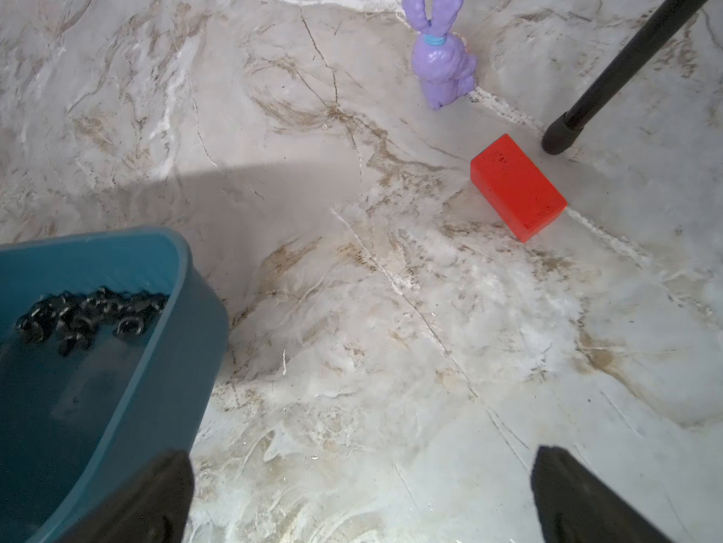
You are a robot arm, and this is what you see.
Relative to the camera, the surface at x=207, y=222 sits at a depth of 12 inches.
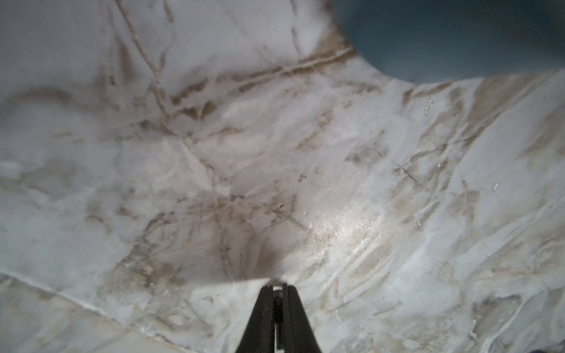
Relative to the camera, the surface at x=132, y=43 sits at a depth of 3 inches.
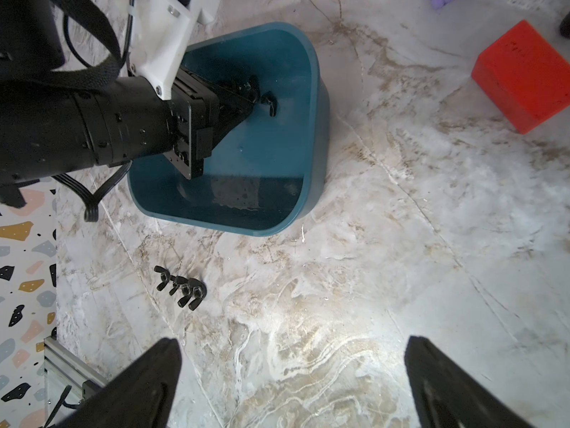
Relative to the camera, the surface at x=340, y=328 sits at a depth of 9 inches.
